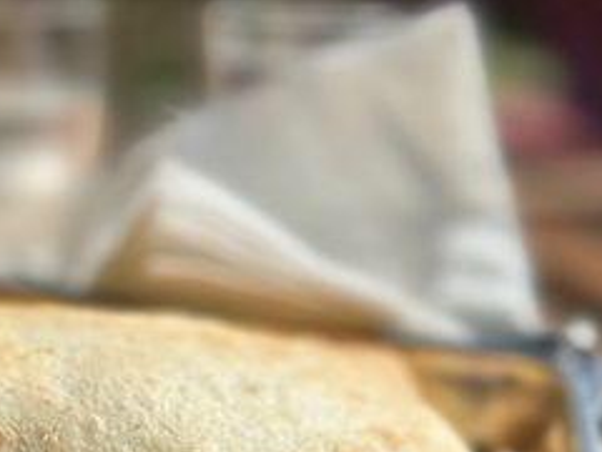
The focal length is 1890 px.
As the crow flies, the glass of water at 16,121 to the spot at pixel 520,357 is 28.5 cm.
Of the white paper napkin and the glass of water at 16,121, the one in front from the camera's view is the white paper napkin.
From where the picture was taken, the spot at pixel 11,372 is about 43.4 cm away.
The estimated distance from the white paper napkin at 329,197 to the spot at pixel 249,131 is 3.1 cm.
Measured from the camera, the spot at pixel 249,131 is 55.8 cm away.
